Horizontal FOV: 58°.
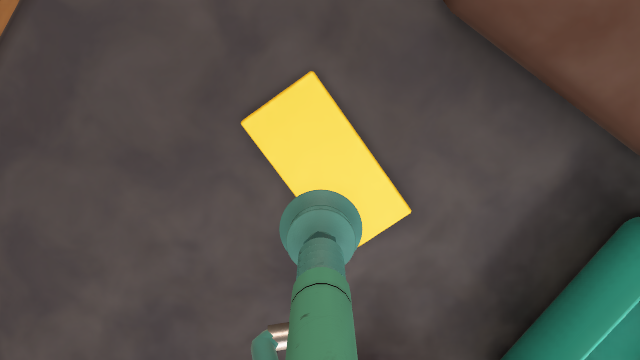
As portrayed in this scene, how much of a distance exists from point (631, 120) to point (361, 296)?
16.0 cm

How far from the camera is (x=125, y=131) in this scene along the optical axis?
0.295m

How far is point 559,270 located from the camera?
315 mm

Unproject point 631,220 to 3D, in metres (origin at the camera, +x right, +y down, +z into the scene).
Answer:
(0.161, 0.021, 0.301)

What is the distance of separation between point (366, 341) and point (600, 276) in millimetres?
128

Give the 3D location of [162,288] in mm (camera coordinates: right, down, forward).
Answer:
(-86, 60, 319)

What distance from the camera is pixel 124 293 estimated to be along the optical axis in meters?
0.320

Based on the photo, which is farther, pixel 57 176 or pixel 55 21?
pixel 57 176

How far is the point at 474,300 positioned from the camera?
32.0cm

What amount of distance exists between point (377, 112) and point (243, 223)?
0.299 feet

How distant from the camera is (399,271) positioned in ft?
1.035

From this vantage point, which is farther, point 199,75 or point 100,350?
point 100,350

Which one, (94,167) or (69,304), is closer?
(94,167)

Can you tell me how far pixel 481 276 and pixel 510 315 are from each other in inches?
1.17

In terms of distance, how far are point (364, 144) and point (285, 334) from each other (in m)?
0.155

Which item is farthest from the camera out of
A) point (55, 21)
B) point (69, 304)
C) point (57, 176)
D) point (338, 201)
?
point (69, 304)

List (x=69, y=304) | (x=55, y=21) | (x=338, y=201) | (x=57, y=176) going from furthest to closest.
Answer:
1. (x=69, y=304)
2. (x=57, y=176)
3. (x=55, y=21)
4. (x=338, y=201)

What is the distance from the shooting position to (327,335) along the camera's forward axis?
13.9 cm

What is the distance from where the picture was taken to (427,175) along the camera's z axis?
0.301 meters

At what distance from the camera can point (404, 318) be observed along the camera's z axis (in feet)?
1.061

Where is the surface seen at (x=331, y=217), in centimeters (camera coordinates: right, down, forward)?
(0.4, 1.4, 21.4)

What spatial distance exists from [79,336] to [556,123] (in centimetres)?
28.2

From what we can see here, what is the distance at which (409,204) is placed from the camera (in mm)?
305
